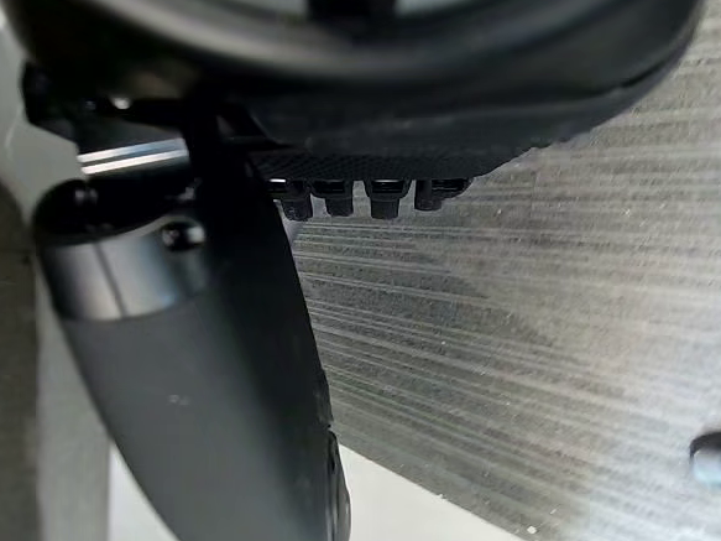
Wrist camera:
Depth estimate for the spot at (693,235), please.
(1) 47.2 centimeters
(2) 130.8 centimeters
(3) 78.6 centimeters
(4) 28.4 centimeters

1

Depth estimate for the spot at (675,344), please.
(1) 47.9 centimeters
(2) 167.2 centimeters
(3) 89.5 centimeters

1

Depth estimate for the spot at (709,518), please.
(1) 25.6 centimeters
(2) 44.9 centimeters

2

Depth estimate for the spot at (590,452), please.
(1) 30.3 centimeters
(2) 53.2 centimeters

2

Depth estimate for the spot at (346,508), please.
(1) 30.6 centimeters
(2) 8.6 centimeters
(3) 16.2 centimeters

2

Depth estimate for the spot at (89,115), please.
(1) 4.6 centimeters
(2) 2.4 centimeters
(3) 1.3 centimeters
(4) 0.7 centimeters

1

